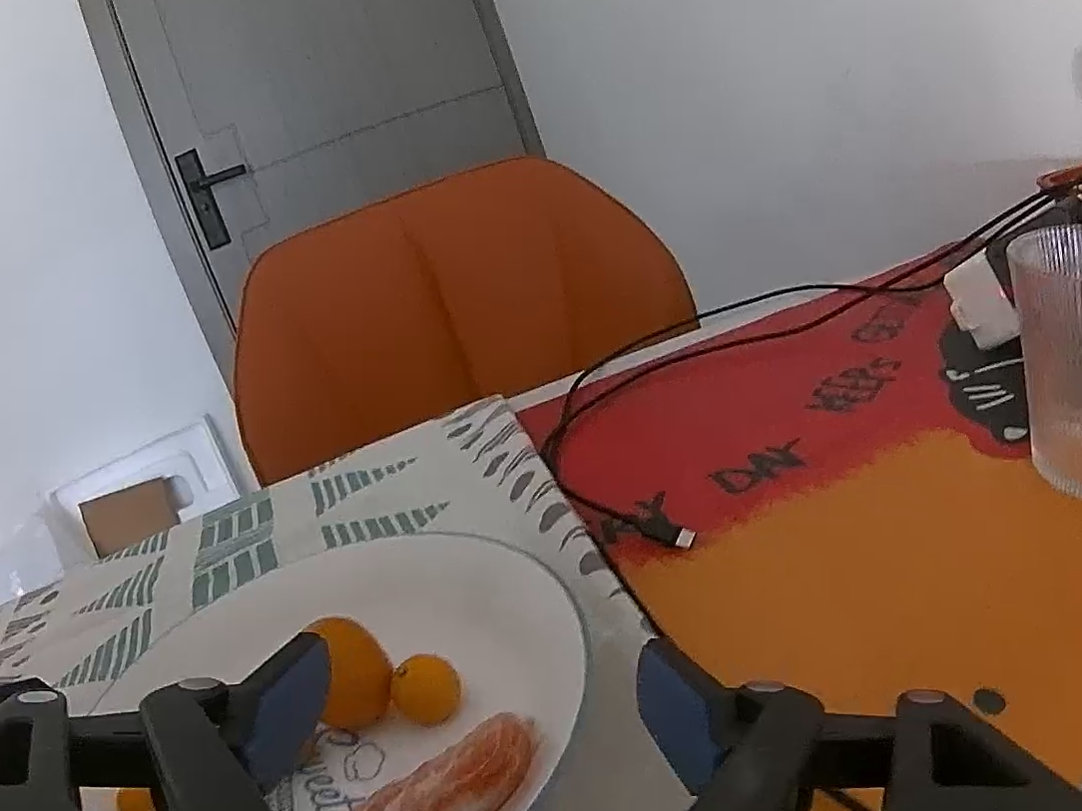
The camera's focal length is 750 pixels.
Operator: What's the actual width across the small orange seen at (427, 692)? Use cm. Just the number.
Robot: 2.4
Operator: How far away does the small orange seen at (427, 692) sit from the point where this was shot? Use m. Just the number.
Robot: 0.249
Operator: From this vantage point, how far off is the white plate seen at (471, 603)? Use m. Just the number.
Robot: 0.278
